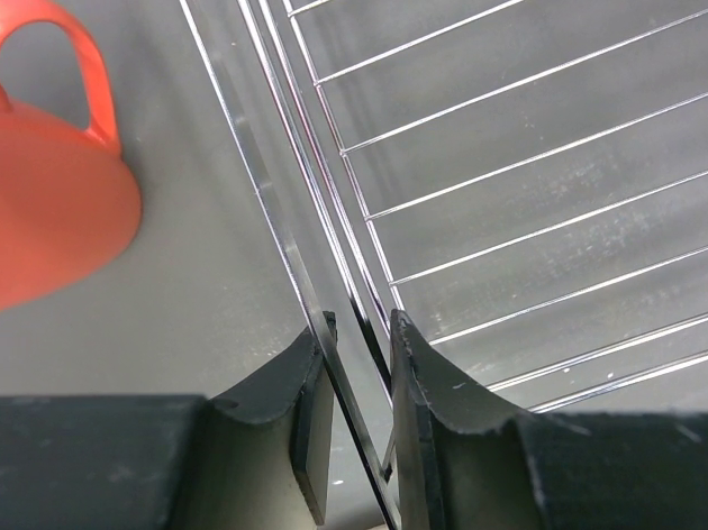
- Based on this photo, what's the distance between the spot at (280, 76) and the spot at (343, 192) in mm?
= 61
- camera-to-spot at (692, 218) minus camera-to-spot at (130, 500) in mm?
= 170
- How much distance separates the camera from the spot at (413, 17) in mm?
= 198
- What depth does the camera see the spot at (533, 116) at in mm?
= 200
